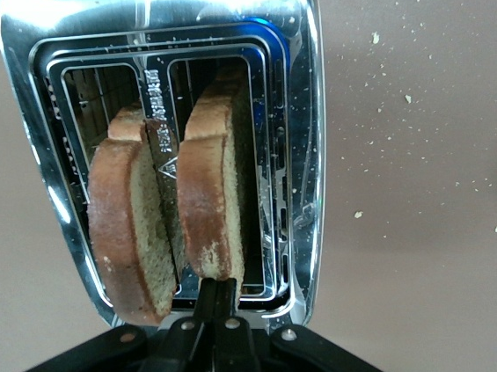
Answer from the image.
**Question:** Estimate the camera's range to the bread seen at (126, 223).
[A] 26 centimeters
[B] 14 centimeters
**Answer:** B

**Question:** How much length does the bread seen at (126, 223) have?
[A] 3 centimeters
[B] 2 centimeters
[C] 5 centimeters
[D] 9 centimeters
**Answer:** D

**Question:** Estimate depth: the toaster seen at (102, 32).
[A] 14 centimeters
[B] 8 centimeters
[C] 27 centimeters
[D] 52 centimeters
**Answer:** A

